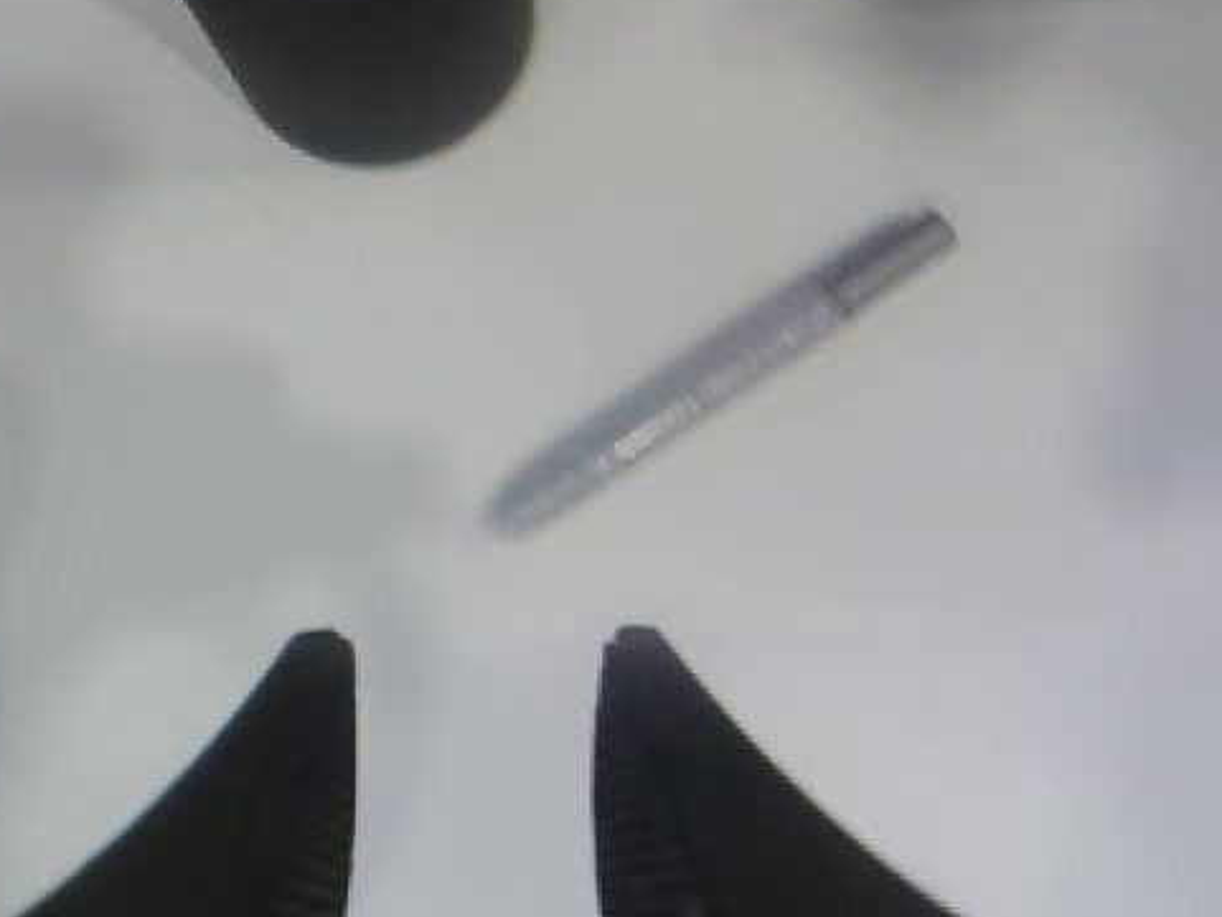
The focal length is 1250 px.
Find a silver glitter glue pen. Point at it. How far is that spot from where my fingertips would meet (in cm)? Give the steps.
Where the fingertips would meet: at (477, 715), depth ≈ 12.0 cm
Silver glitter glue pen: at (727, 367), depth ≈ 30.1 cm
Forward = object depth - fingertip depth = 30.1 - 12.0 = 18.1 cm
Right of the fingertips ≈ 6.4 cm
Down from the fingertips ≈ -3.6 cm
Straight-line distance = sqrt(forward^2 + right^2 + down^2) = sqrt(18.1^2 + 6.4^2 + (-3.6)^2) = 19.5 cm
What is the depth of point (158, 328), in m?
0.32
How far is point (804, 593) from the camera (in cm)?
29.3
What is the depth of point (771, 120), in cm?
31.2
